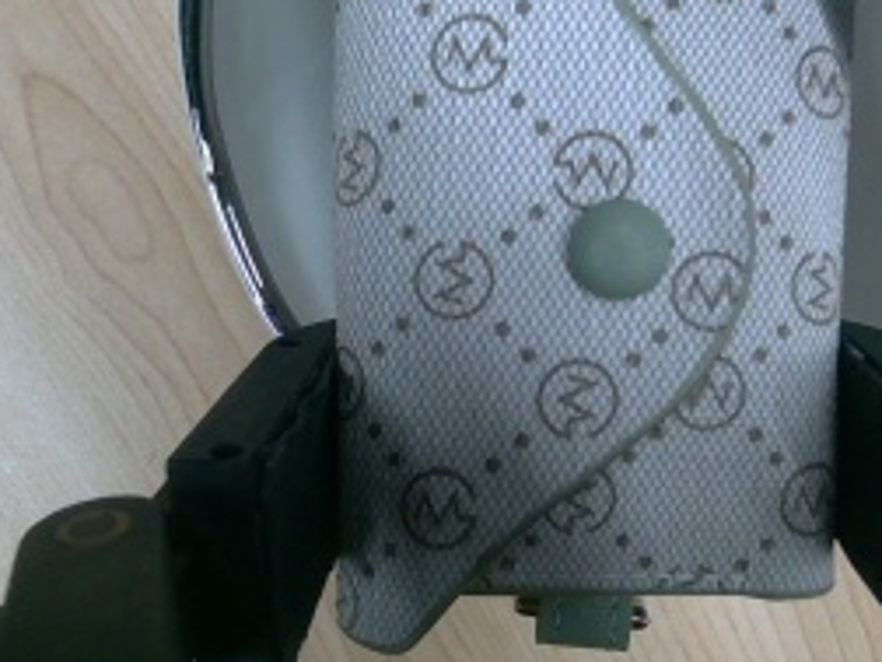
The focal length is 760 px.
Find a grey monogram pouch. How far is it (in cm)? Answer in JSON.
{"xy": [586, 253], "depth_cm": 7.6}
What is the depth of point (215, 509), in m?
0.064
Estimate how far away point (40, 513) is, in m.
0.181
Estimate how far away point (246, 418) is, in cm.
7.1
